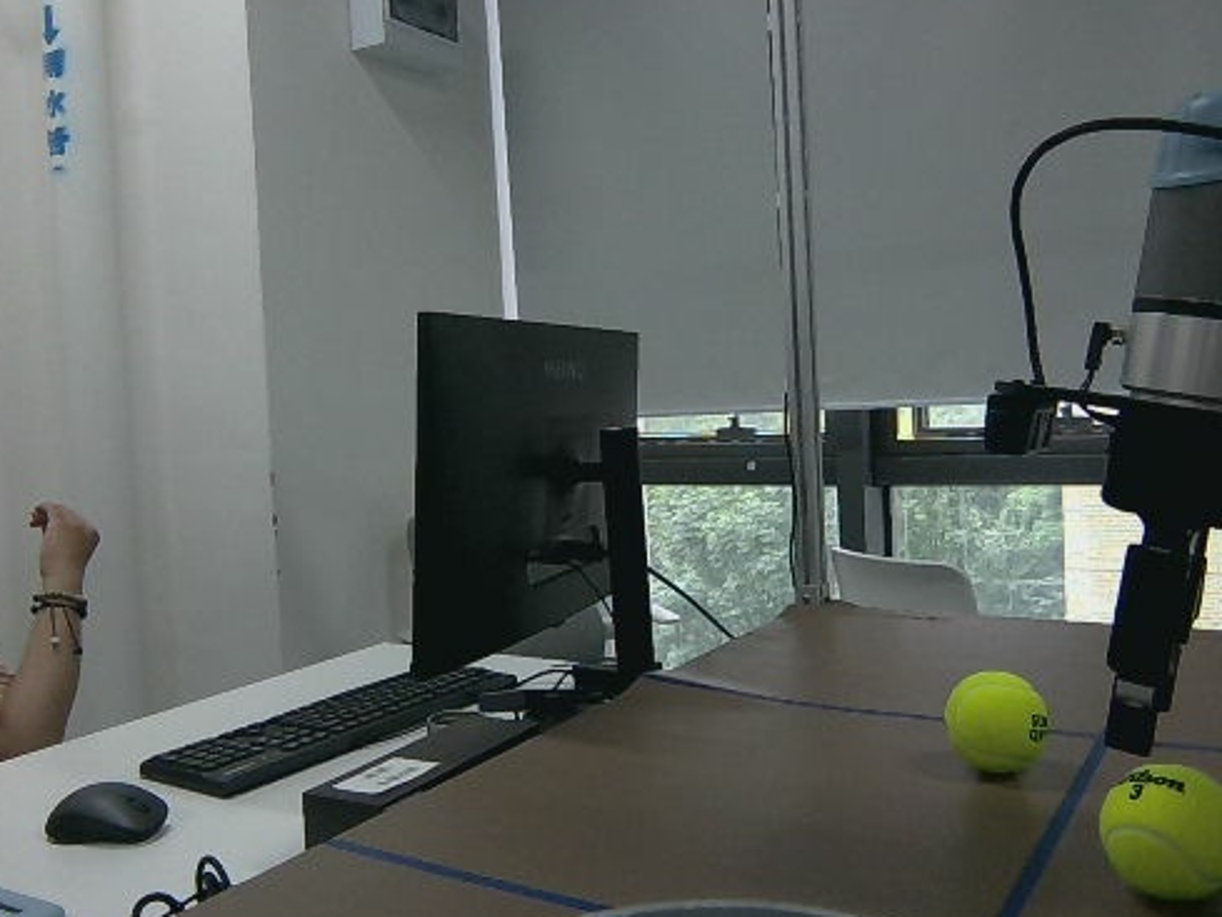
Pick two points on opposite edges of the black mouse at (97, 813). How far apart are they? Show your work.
Actual size ≈ 9.9 cm
Edge pixels: (51, 813), (166, 813)
Apparent size = 166 − 51 = 115 px
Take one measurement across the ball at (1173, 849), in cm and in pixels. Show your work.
Actual size ≈ 6.5 cm
Edge pixels: (1173, 765), (1173, 898)
Apparent size = 898 − 765 = 133 px
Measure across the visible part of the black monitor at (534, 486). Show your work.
Actual size ≈ 31.3 cm
Edge pixels: (534, 323), (534, 633)
Apparent size = 633 − 323 = 310 px
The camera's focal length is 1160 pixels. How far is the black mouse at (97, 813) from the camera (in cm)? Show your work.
Distance = focal length × actual size ÷ apparent size = 1160 × 9.9 ÷ 115 = 99.9 cm
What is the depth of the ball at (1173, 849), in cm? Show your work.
Distance = focal length × actual size ÷ apparent size = 1160 × 6.5 ÷ 133 = 56.7 cm
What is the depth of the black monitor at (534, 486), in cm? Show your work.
Distance = focal length × actual size ÷ apparent size = 1160 × 31.3 ÷ 310 = 117.1 cm
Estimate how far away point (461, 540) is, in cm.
103.7
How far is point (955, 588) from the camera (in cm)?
200.8
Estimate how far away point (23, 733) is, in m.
1.394
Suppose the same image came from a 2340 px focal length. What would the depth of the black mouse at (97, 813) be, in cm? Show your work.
Distance = focal length × actual size ÷ apparent size = 2340 × 9.9 ÷ 115 = 201.4 cm
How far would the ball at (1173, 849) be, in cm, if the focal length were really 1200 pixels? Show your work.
Distance = focal length × actual size ÷ apparent size = 1200 × 6.5 ÷ 133 = 58.6 cm
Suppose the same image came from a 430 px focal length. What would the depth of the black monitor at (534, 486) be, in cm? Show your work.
Distance = focal length × actual size ÷ apparent size = 430 × 31.3 ÷ 310 = 43.4 cm
